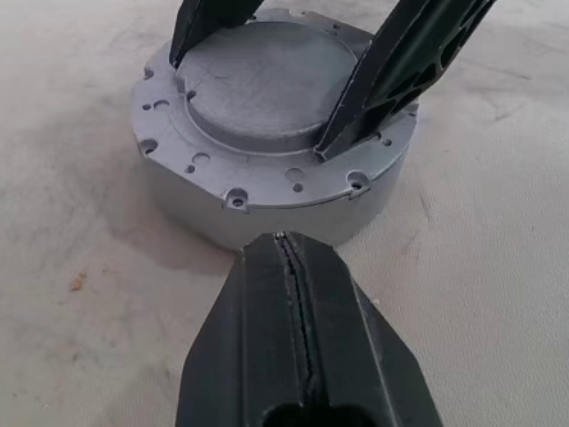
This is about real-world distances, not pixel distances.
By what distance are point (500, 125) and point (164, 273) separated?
0.146 meters

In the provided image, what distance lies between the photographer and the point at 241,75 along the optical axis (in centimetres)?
16.5

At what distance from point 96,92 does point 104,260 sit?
0.291 ft

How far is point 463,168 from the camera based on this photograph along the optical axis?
0.196 meters

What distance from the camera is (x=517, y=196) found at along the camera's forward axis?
0.620ft

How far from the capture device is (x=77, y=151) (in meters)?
0.195

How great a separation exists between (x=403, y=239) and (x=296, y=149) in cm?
5.0

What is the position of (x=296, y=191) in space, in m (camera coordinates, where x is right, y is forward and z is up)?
(0.003, 0.142, 0.006)

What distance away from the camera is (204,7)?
0.564 ft

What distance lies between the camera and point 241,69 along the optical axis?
167 millimetres

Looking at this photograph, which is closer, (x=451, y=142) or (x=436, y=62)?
(x=436, y=62)

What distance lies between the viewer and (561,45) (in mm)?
249

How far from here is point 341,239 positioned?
166 mm

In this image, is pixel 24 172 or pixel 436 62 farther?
pixel 24 172

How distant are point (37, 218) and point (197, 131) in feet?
0.232

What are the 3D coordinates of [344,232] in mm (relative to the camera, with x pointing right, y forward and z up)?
(18, 163, -6)

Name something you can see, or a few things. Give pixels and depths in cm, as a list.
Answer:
- motor housing (262, 201): 13.9 cm

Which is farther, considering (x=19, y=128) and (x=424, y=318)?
(x=19, y=128)
